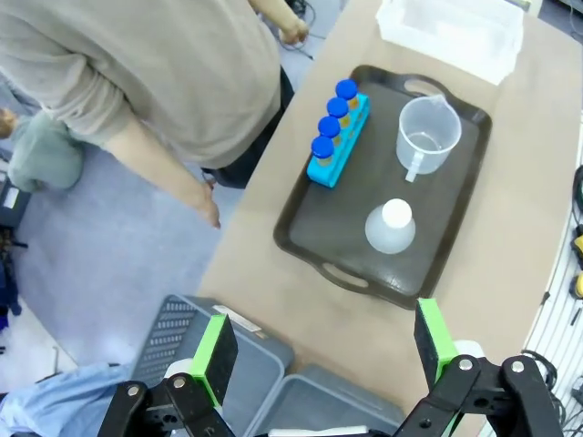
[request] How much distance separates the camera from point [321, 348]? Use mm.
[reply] 548
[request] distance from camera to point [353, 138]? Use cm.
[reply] 58.4
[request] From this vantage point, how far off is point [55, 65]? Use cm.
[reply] 32.2
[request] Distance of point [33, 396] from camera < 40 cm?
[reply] Nope
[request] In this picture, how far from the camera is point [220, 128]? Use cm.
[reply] 62.5
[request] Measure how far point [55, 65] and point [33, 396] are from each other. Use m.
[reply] 1.359
